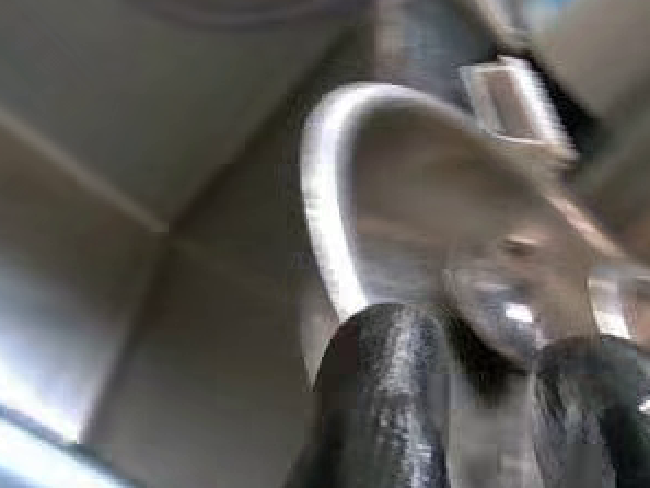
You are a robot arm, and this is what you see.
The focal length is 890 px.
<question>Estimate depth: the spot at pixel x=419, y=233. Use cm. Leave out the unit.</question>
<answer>22.9</answer>
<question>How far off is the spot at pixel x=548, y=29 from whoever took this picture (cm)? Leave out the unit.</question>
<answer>45.0</answer>
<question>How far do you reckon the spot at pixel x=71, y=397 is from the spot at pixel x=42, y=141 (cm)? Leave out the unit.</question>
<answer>18.5</answer>
